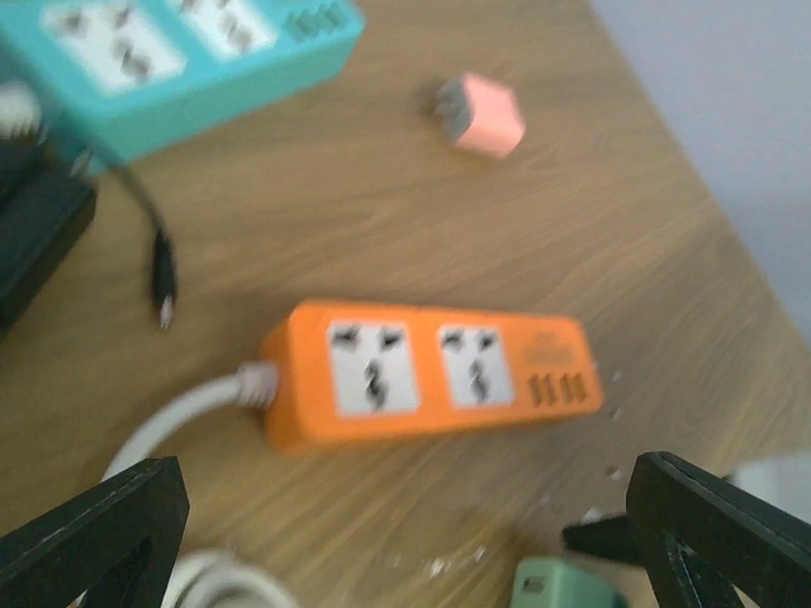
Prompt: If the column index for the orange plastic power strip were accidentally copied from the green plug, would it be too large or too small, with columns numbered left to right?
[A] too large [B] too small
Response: A

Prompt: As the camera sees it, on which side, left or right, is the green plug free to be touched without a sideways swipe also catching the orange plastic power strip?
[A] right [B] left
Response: A

